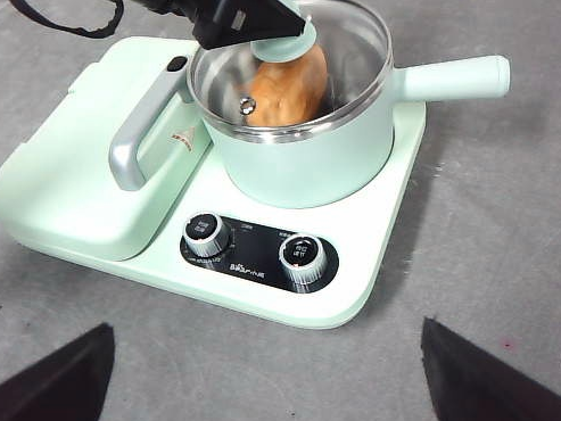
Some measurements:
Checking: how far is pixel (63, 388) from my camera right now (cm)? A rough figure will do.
9 cm

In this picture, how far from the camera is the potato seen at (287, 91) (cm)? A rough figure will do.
39 cm

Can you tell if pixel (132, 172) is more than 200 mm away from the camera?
yes

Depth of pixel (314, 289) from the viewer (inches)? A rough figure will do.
15 in

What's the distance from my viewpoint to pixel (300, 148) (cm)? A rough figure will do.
36 cm

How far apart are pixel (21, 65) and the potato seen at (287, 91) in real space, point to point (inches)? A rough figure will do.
21 in

